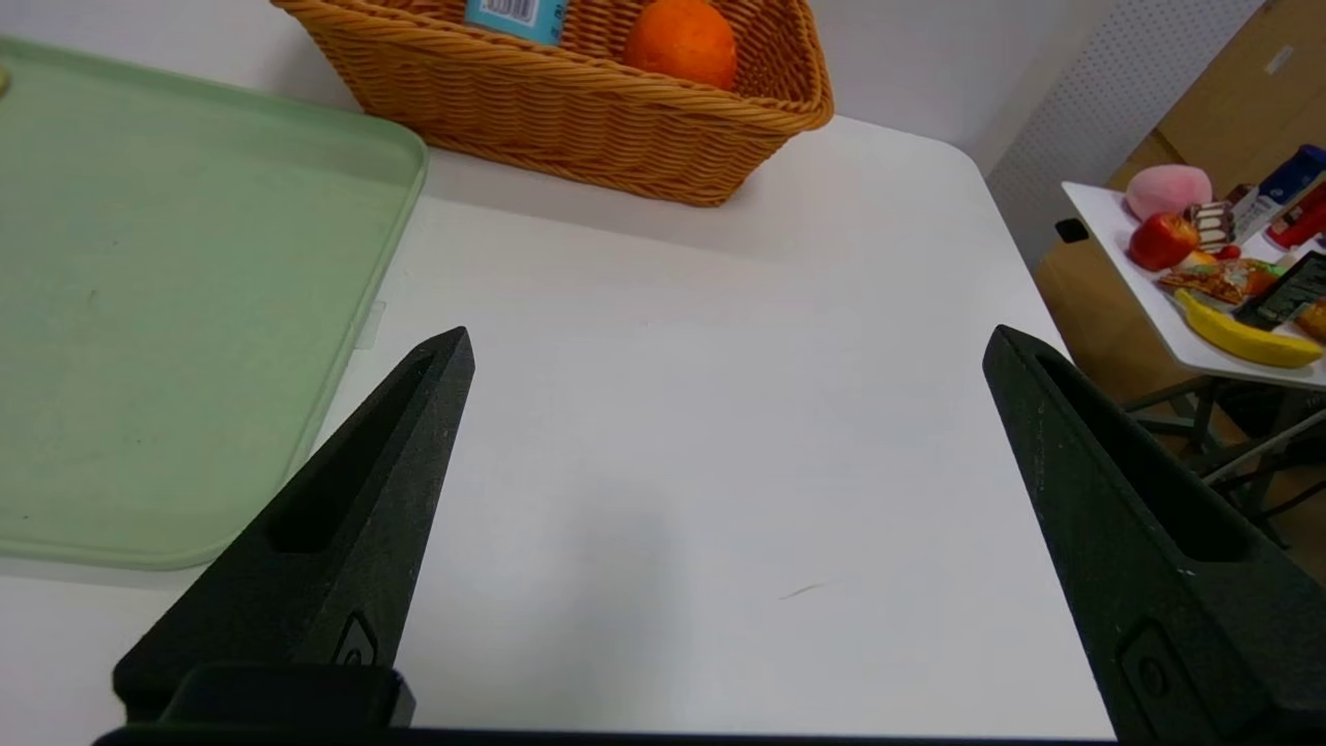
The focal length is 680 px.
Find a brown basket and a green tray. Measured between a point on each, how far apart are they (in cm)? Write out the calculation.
Brown basket: pixel (509, 99), depth: about 36.1 cm
Green tray: pixel (209, 200), depth: about 33.0 cm
Difference across the image: about 15.4 cm
Depth difference = 36.1 - 33.0 = 3.1 cm
Straight-line distance = sqrt(difference across the image^2 + depth difference^2) = sqrt(15.4^2 + 3.1^2) = 15.7 cm
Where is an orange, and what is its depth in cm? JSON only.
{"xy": [679, 39], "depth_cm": 39.5}
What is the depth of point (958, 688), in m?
0.264
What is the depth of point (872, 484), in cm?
32.1
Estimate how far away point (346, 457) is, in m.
0.094
